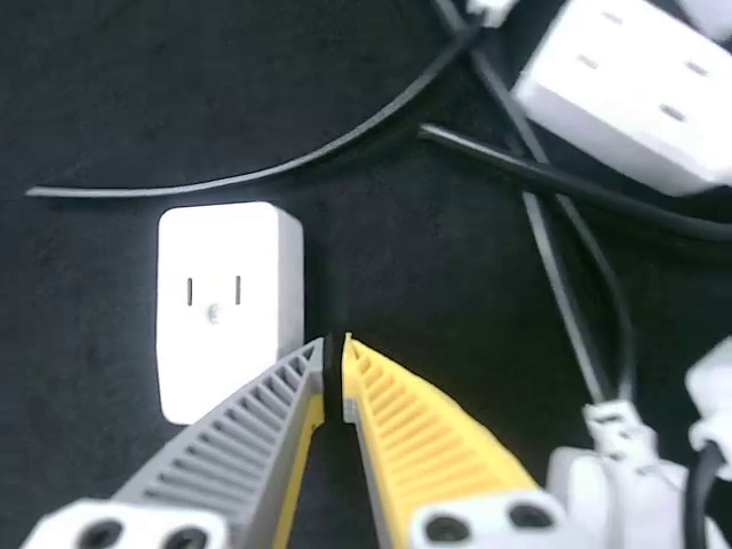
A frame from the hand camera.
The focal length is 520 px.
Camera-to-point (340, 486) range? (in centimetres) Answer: The camera is 12.8 centimetres from point (340, 486).
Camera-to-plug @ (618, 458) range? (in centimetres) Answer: The camera is 10.5 centimetres from the plug @ (618, 458).
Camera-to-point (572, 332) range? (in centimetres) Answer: The camera is 12.5 centimetres from point (572, 332).
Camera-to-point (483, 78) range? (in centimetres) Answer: The camera is 13.2 centimetres from point (483, 78).
